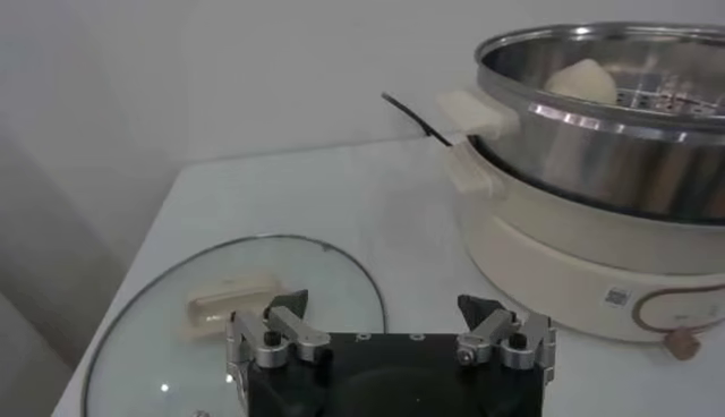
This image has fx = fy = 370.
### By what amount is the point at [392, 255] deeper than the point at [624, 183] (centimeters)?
20.1 cm

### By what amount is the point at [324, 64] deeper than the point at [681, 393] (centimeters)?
30.5 cm

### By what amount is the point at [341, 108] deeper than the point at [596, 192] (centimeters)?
38.4 cm

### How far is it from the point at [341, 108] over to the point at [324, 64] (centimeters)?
8.1 cm

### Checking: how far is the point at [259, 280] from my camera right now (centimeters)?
35.2 cm

